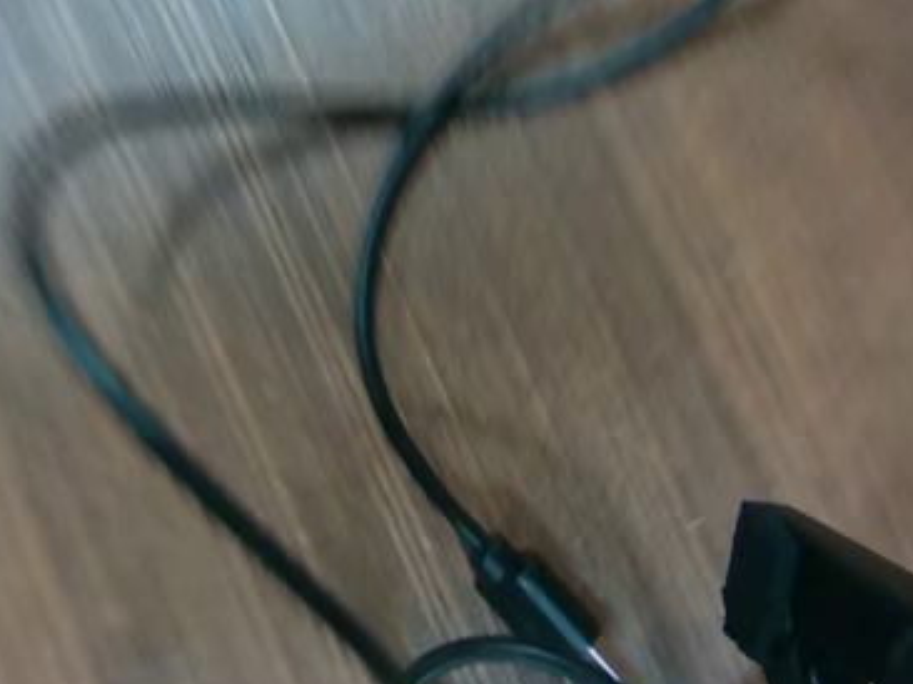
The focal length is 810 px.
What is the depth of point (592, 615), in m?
0.148
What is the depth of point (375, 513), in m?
0.150
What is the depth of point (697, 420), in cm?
14.9
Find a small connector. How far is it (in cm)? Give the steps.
Position in the image: (530, 597)
Endpoints: (520, 637), (569, 591)
Span in the image = sqrt((569 - 520)^2 + (637 - 591)^2) = 67 px
Actual span: about 1.2 cm
Distance from the camera = focal length * actual span / span in the image = 810 * 1.2 / 67 = 14.5 cm
